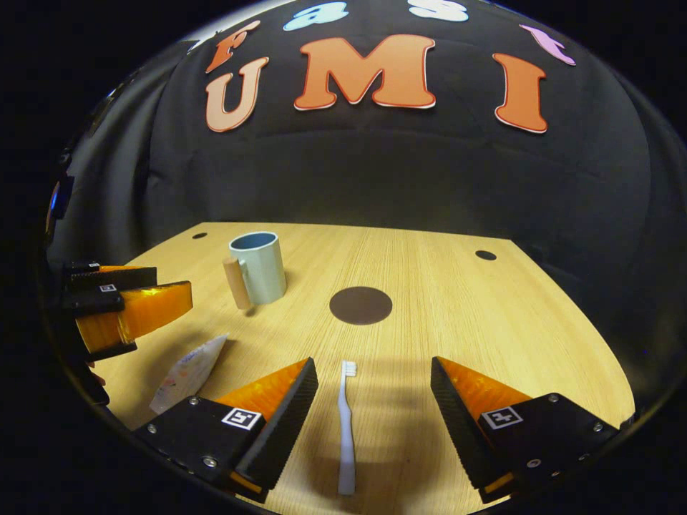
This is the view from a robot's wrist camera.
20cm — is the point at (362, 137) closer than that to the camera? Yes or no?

No.

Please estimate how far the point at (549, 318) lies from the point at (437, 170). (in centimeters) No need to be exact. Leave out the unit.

45

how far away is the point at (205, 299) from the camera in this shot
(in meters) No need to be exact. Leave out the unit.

0.33

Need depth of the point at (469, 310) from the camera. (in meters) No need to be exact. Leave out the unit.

0.29

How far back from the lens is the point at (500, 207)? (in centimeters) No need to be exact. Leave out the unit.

49

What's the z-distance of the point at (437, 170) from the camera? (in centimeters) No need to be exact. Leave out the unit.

50

